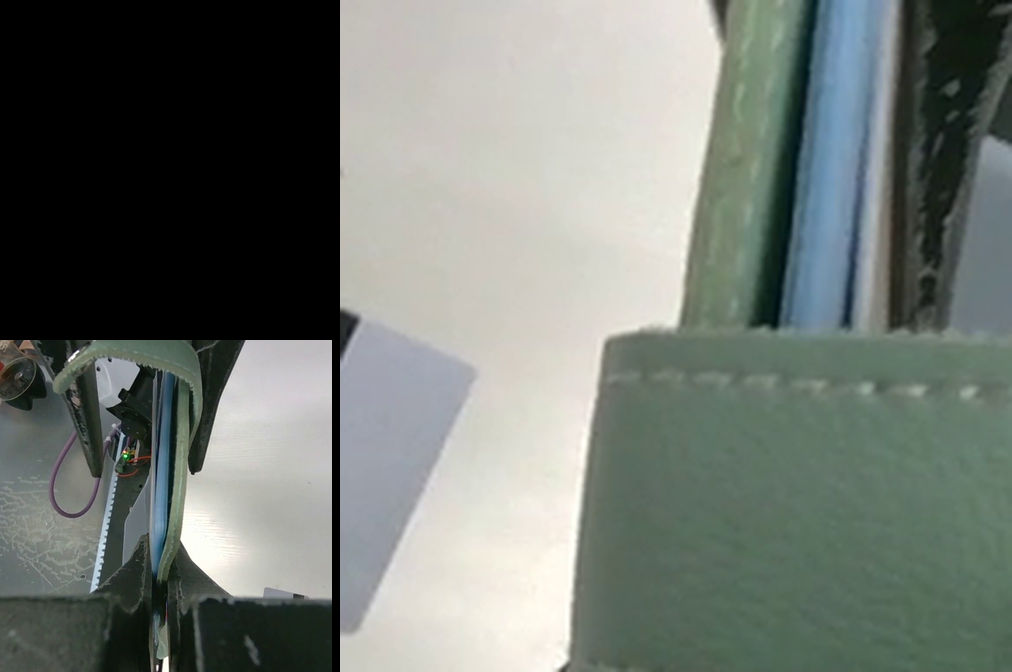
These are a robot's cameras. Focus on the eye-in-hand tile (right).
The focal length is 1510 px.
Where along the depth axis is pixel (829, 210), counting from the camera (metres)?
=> 0.10 m.
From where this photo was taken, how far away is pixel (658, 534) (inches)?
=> 3 in.
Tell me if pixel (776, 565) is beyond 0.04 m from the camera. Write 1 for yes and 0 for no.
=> 1
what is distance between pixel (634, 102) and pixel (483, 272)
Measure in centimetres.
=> 8 cm.
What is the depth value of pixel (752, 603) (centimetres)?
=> 8 cm.
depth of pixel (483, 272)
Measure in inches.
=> 18 in.
